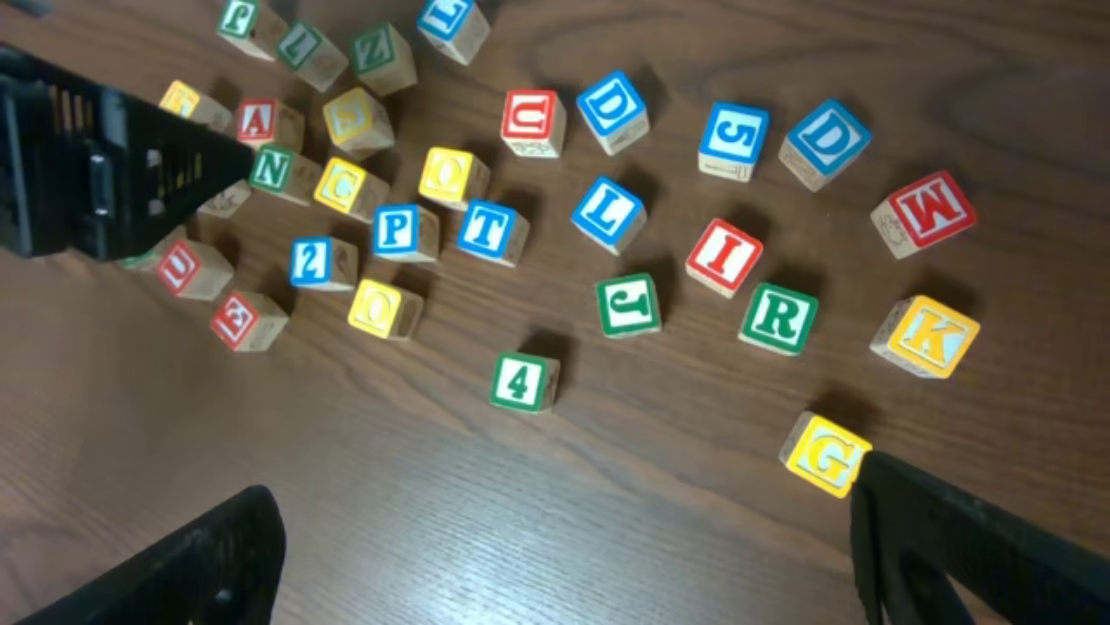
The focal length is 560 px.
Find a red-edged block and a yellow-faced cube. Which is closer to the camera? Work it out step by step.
Red-edged block: at (725, 252), depth ≈ 29.2 cm
Yellow-faced cube: at (457, 174), depth ≈ 33.7 cm
Comparison: 29.2 < 33.7
Closer: red-edged block
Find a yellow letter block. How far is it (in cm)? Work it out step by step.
Location: (822, 452)
Edge pixels: (809, 481), (839, 427)
Span in pixels = √((839 - 809)² + (481 - 427)²) = 62 px
Actual span ≈ 3.0 cm
Depth = focal length × actual span / span in pixels = 560 × 3.0 / 62 = 27.1 cm
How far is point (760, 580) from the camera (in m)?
0.300
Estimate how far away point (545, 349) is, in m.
0.343
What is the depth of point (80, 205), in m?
0.222
